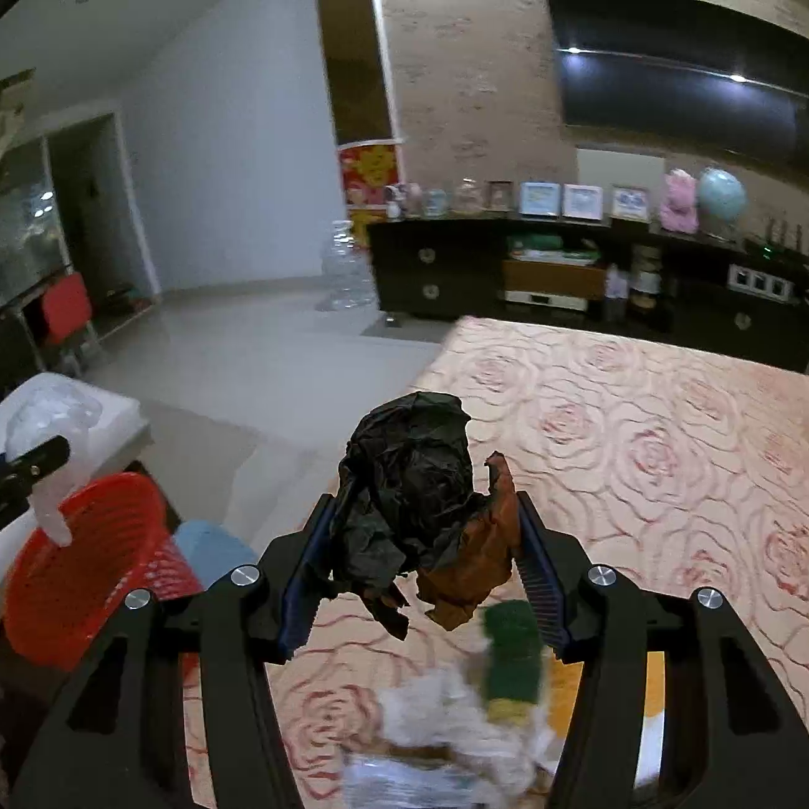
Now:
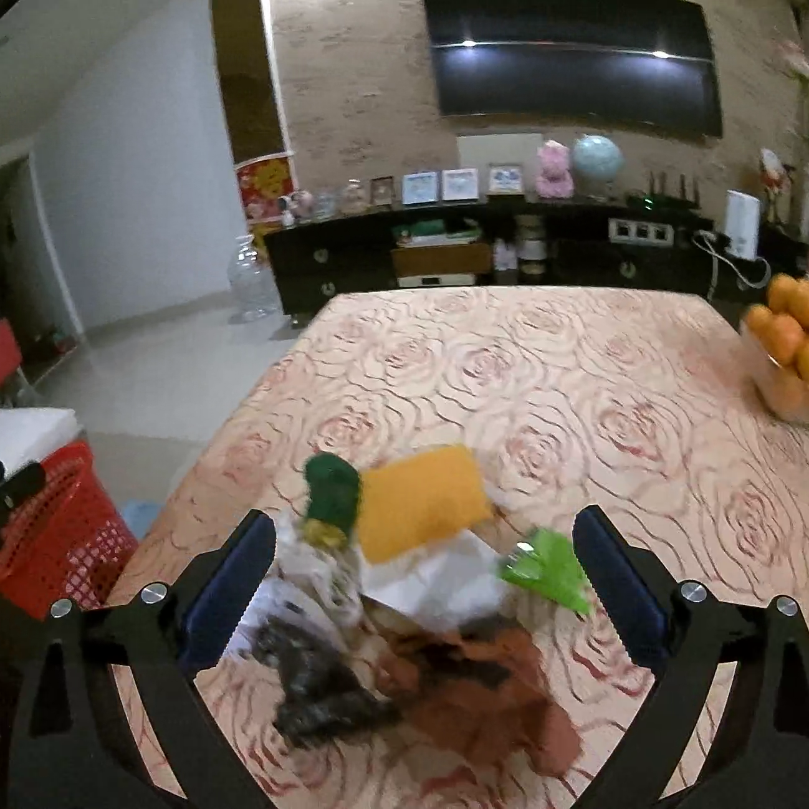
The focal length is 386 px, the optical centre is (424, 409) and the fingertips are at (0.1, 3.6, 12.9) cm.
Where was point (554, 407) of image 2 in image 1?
[726, 526]
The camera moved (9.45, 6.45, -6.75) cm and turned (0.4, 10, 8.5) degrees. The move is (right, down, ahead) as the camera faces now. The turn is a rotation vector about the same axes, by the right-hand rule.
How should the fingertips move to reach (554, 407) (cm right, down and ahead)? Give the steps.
In image 1: (726, 526)
Lens distortion: too large to triangulate
Depth by eye ≈ 33.9 cm
Right of the camera ≈ 11.9 cm
Down from the camera ≈ -0.2 cm
From the fingertips = (right, down, depth) - fingertips = (11.9, -0.2, 33.9) - (0.1, 3.6, 12.9) = (11.8, -3.8, 21.0) cm
Between the fingers? no
